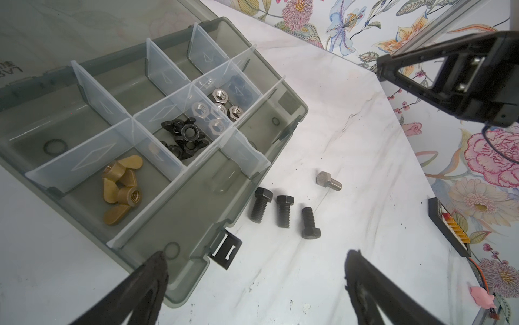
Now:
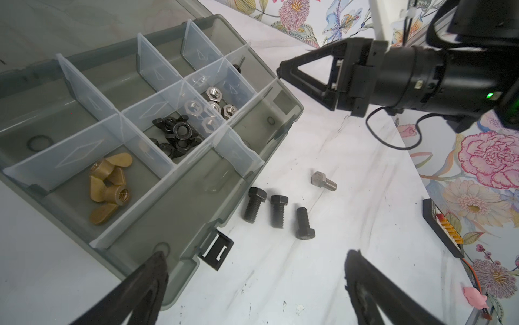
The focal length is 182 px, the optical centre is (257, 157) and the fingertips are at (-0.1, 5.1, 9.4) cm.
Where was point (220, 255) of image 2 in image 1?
[230, 255]
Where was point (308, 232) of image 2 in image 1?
[313, 232]
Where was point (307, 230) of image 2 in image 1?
[313, 230]
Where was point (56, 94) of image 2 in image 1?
[70, 99]
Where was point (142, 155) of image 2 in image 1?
[151, 157]
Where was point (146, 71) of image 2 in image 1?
[154, 75]
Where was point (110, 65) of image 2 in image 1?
[120, 70]
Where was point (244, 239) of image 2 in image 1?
[251, 238]
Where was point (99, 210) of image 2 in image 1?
[112, 211]
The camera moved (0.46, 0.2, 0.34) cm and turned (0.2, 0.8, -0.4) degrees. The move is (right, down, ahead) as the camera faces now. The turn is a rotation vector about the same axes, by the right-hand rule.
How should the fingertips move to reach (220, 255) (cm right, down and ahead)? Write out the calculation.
In image 1: (230, 255)
Lens distortion: small
Corrected for the turn = (230, 255) rotated by (-0.2, -0.8, 0.4) degrees = (227, 256)
Disparity in x = 227 - 220 = 7 px, too small to triangulate
Depth ≈ 16.4 cm
Right of the camera ≈ -3.3 cm
Down from the camera ≈ 8.2 cm
Offset = (right, down, depth) - fingertips = (-3.3, 8.2, 16.4) - (-0.1, 5.1, 9.4) = (-3.2, 3.1, 7.0) cm
Would the fingertips close on that exact spot? no
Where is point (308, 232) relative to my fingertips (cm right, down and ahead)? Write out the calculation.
In image 1: (313, 232)
Lens distortion: small
Corrected for the turn = (313, 232) rotated by (-0.2, -0.8, 0.4) degrees = (310, 233)
Disparity in x = 310 - 308 = 2 px, too small to triangulate
Depth ≈ 25.1 cm
Right of the camera ≈ 7.0 cm
Down from the camera ≈ 9.7 cm
Offset = (right, down, depth) - fingertips = (7.0, 9.7, 25.1) - (-0.1, 5.1, 9.4) = (7.1, 4.6, 15.7) cm
Would the fingertips close on that exact spot? no
